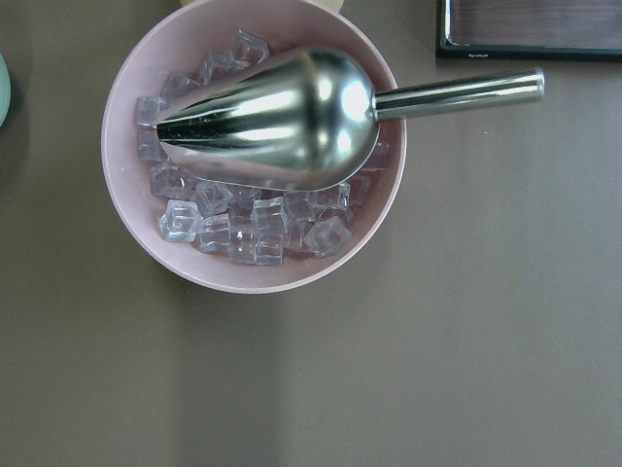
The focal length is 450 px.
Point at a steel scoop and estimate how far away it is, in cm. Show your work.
Location: (294, 124)
Edge pixels: (327, 48), (370, 152)
Size in pixels = sqrt((370 - 327)^2 + (152 - 48)^2) = 113 px
True size: about 7.0 cm
Distance from the camera = focal length * true size / size in pixels = 450 * 7.0 / 113 = 27.9 cm
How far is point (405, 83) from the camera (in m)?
0.389
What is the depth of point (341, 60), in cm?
28.0
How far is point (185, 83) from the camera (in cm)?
33.0
